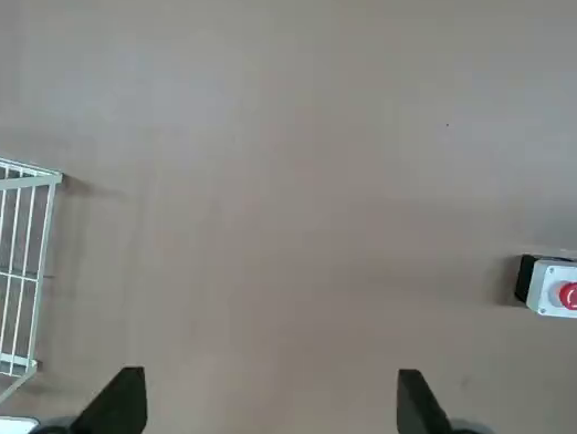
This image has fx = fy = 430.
<question>depth from camera for the surface at (75, 122)
A rough figure will do.</question>
<answer>61 cm.</answer>
<question>Distance, the surface at (135, 57) to the surface at (576, 302)? A rough figure will do.</question>
<answer>67 cm.</answer>
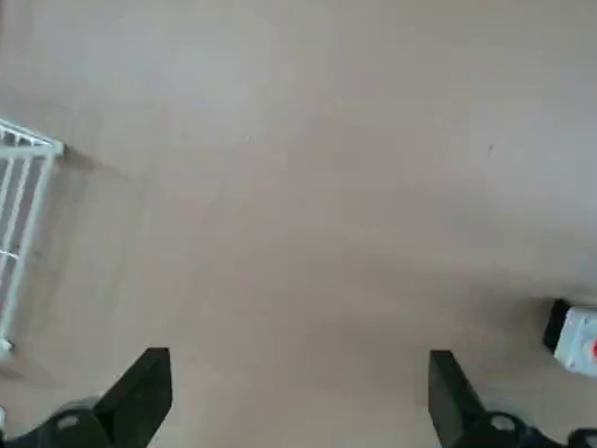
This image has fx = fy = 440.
<question>depth from camera for the surface at (190, 3)
A rough figure will do.</question>
<answer>54 cm.</answer>
<question>Distance, the surface at (190, 3) to the surface at (41, 220)? A rough figure will do.</question>
<answer>35 cm.</answer>
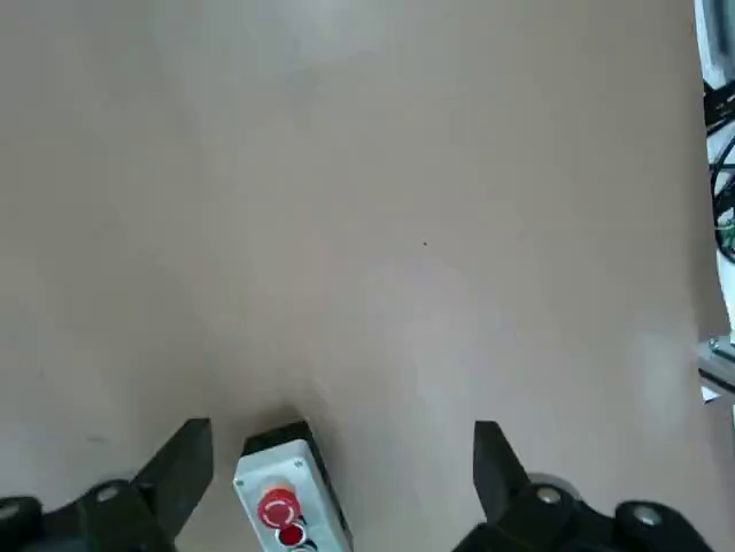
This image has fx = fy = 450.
<question>depth from camera for the surface at (354, 420)
A rough figure will do.</question>
<answer>48 cm.</answer>
<question>Distance, the surface at (671, 336) to the surface at (680, 161)? A rough figure will do.</question>
<answer>19 cm.</answer>
